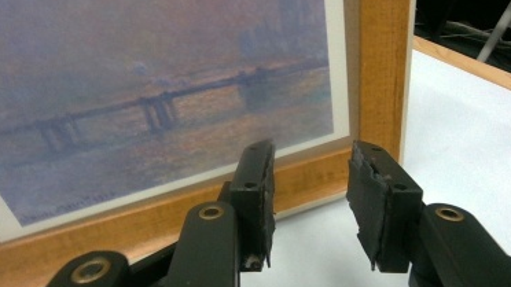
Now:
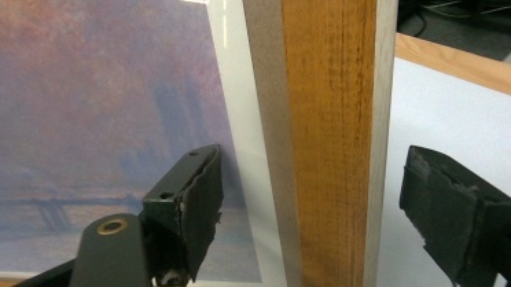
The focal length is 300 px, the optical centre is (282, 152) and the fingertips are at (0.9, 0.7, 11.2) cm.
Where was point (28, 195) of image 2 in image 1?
[135, 95]
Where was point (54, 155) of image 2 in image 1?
[176, 42]
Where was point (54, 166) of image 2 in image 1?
[172, 54]
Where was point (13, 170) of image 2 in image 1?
[124, 67]
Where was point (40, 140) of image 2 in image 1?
[165, 27]
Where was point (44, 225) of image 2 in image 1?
[146, 129]
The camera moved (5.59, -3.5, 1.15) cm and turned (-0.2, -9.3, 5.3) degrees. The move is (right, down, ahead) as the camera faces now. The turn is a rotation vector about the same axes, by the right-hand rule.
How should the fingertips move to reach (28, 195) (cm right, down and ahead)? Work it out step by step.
In image 1: (135, 95)
Lens distortion: small
With the camera's turn undone = (135, 95) rotated by (0.2, 9.3, -5.3) degrees = (187, 108)
Parallax in x = 187 − 28 = 159 px
Pixels from centre = 187 − 282 = -95 px
Depth = (focal length × move right − pixels from centre × move ahead) ÷ parallax = (300 × 5.59 − (-95) × 1.15) ÷ 159 = (1677 − (-109.25)) ÷ 159 = 1786.25 ÷ 159 = 11.2 cm
Right of the camera ≈ -9.6 cm
Down from the camera ≈ 1.7 cm
Offset = (right, down, depth) − fingertips = (-9.6, 1.7, 11.2) − (0.9, 0.7, 11.2) = (-10.5, 1.0, 0.0) cm
Would closing now pinch that exact spot? no
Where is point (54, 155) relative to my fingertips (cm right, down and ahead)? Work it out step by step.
In image 1: (176, 42)
Lens distortion: small
With the camera's turn undone = (176, 42) rotated by (0.2, 9.3, -5.3) degrees = (219, 53)
Parallax in x = 219 − 54 = 165 px
Pixels from centre = 219 − 282 = -63 px
Depth = (focal length × move right − pixels from centre × move ahead) ÷ parallax = (300 × 5.59 − (-63) × 1.15) ÷ 165 = (1677 − (-72.45)) ÷ 165 = 1749.45 ÷ 165 = 10.6 cm
Right of the camera = (x − centre x) × depth ÷ focal length = (54 − 282) × 10.6 ÷ 300 = -8.1 cm
Down from the camera = (y − centre y) × depth ÷ focal length = (155 − 152) × 10.6 ÷ 300 = 0.1 cm
Offset = (right, down, depth) − fingertips = (-8.1, 0.1, 10.6) − (0.9, 0.7, 11.2) = (-9.0, -0.6, -0.6) cm
Would closing now pinch that exact spot? no
